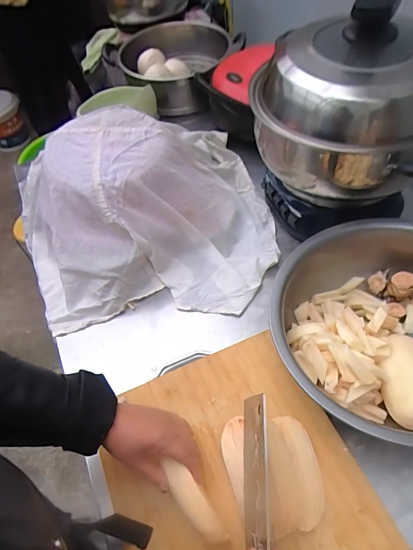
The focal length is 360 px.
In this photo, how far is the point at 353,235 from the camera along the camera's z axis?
1.984ft

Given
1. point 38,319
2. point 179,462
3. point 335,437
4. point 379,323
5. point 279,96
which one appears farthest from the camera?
point 38,319

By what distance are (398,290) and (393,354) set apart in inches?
5.13

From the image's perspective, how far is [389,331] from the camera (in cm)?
54.8

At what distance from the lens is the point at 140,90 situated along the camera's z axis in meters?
1.028

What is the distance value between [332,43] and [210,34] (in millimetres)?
676

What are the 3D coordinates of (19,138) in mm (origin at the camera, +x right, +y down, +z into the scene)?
(-1225, -860, 2589)

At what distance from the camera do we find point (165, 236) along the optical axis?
2.266ft

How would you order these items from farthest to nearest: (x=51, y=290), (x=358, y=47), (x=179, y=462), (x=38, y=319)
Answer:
(x=38, y=319)
(x=51, y=290)
(x=358, y=47)
(x=179, y=462)

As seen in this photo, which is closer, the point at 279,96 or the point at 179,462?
the point at 179,462

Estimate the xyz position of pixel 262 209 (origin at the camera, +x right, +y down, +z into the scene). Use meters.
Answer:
(0.124, -0.133, 0.810)

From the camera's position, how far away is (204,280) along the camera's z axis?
696mm

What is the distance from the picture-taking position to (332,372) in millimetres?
490

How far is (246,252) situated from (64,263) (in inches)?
13.63

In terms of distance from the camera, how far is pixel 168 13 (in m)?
1.276

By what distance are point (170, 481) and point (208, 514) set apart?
57 millimetres

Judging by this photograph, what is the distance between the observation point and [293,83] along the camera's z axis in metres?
0.613

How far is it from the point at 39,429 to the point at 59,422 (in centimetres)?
2.1

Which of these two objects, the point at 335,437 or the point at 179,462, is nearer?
the point at 179,462

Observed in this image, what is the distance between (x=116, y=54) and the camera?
1171 mm

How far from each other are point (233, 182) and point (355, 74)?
13.41 inches

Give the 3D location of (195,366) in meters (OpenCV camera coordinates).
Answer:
(-0.017, 0.152, 0.562)

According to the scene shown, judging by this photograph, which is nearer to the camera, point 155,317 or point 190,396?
point 190,396
